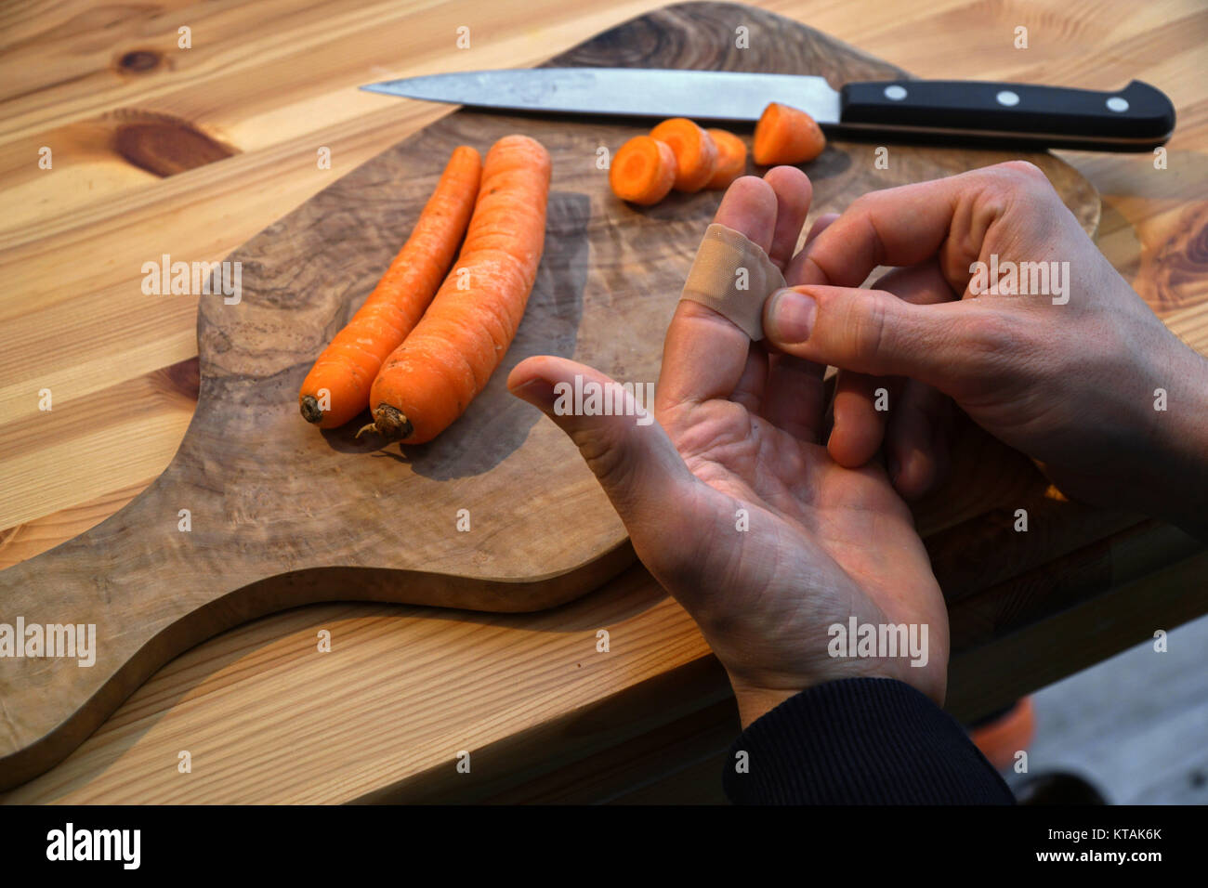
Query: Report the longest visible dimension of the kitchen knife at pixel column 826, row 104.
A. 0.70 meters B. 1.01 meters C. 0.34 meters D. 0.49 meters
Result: C.
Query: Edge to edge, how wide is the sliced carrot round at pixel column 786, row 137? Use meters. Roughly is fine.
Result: 0.03 meters.
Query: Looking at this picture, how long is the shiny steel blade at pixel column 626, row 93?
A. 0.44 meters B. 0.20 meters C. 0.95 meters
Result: B.
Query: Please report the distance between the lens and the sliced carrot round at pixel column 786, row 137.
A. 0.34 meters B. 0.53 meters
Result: B.
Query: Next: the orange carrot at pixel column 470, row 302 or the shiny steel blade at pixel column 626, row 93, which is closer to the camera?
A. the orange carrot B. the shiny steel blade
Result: A.
